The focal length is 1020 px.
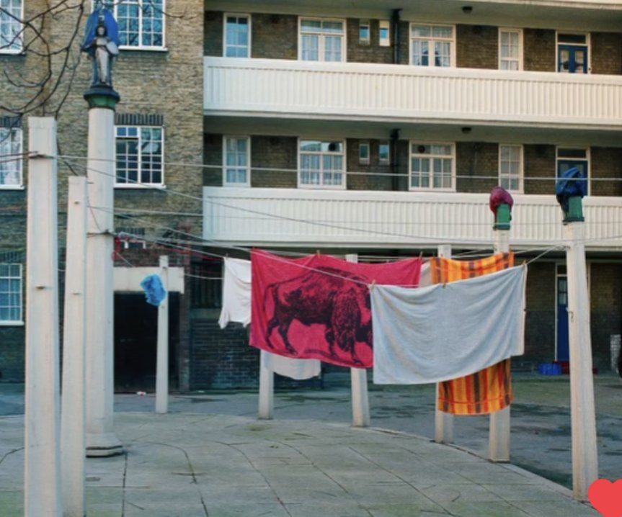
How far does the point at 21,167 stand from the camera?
26.0 meters

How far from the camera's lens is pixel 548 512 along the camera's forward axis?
1043 cm

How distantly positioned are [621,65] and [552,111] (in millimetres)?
3954

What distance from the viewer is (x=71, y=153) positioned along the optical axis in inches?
1013

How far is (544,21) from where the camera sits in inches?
1188

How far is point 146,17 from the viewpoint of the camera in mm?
26109

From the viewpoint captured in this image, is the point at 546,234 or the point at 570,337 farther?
the point at 546,234

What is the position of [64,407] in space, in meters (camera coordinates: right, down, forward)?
(-2.29, 1.38, 9.41)

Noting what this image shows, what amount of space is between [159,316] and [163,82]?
8.98 m

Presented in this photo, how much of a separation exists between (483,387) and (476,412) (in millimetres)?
338

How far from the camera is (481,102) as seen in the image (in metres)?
28.0

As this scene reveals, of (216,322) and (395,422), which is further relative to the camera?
(216,322)

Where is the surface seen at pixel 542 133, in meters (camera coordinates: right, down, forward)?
(6.80, -3.68, 29.84)

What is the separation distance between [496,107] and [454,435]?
1366 centimetres

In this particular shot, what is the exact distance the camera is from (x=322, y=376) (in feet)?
87.6

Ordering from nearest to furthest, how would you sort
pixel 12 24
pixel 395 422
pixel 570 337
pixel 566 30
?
pixel 570 337
pixel 395 422
pixel 12 24
pixel 566 30

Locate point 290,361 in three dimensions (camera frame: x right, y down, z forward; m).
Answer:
(-0.34, 1.71, 16.75)

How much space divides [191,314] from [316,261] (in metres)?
12.6

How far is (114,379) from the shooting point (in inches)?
969

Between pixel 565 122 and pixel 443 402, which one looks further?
pixel 565 122

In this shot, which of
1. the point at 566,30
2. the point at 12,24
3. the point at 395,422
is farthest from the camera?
the point at 566,30

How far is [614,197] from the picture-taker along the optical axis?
1129 inches

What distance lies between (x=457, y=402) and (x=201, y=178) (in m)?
14.3
